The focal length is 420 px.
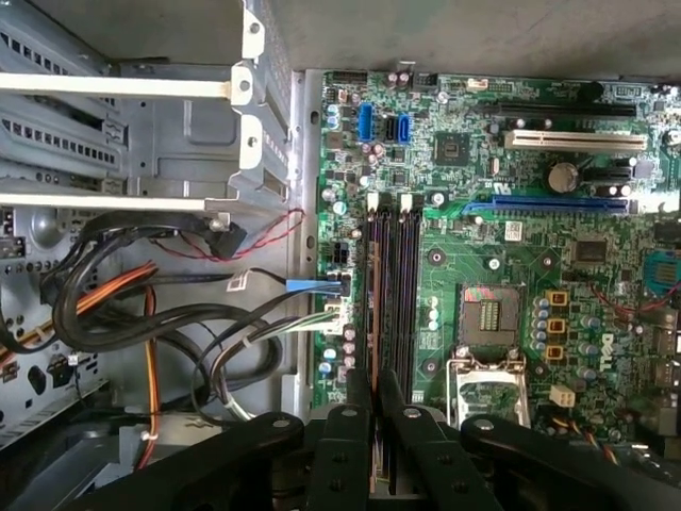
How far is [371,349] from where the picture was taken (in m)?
0.281

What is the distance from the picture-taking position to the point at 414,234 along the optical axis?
277mm

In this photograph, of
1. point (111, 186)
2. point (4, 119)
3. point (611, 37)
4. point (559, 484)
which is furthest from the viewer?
point (111, 186)

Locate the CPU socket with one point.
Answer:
(487,317)

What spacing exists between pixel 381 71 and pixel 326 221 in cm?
10.4

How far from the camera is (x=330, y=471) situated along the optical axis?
8.4cm

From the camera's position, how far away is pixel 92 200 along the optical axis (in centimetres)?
14.9

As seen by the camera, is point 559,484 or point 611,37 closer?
point 559,484

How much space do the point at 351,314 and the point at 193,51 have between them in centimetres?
19.4

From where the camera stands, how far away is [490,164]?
0.913ft

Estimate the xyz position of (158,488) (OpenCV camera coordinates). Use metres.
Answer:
(-0.035, 0.043, 0.079)

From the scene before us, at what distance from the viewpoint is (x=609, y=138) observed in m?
0.265

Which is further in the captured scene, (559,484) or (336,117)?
(336,117)

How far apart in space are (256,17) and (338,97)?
0.140 metres

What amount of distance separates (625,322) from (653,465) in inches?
3.70

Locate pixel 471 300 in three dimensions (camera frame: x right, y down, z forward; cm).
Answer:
(8.8, 2.7, 28.4)

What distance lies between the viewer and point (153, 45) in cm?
24.7

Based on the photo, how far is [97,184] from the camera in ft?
0.857
